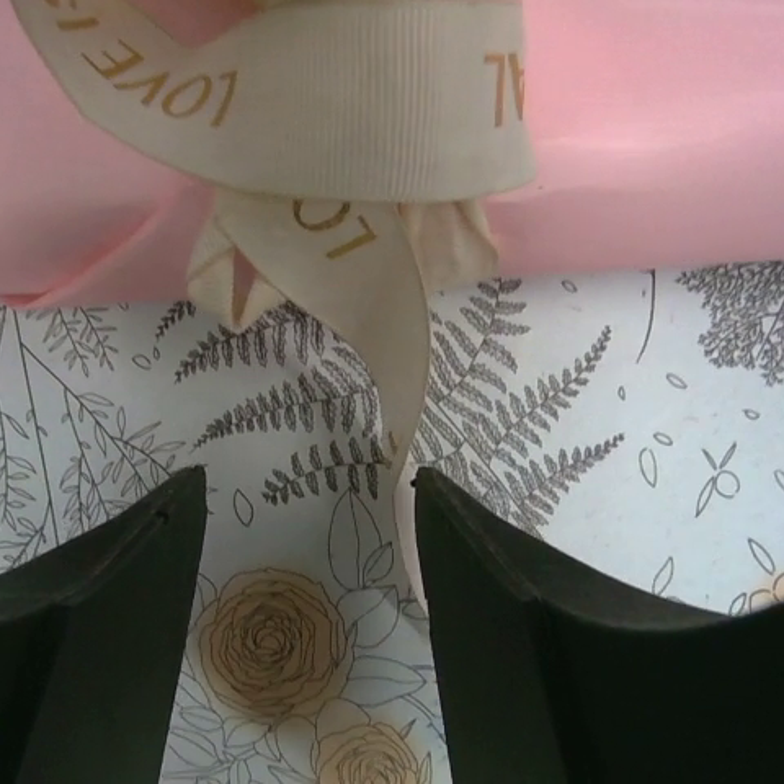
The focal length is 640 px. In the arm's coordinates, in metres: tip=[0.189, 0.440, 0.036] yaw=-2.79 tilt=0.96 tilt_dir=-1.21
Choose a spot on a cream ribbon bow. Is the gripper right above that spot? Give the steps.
Cream ribbon bow: at (348, 126)
Going straight down, the gripper lands at: (309, 479)
Offset right in the picture ≈ 0.007 m
Offset up in the picture ≈ 0.052 m
Picture right, in the arm's axes = (cos(yaw), sin(yaw)) = (cos(-2.79), sin(-2.79)) = (-0.939, -0.344)
Picture up, in the arm's axes = (-sin(yaw), cos(yaw)) = (0.344, -0.939)
Move = offset right * picture right + offset up * picture up = 0.007 * (-0.939, -0.344) + 0.052 * (0.344, -0.939) = (0.011, -0.051) m
Target = tip + move = (0.189, 0.440) + (0.011, -0.051) = (0.200, 0.389) m
Length of the move = sqrt(0.011^2 + (-0.051)^2) = 0.052 m
Lined up (within 0.02 m)? 0.052 >= 0.02, so no
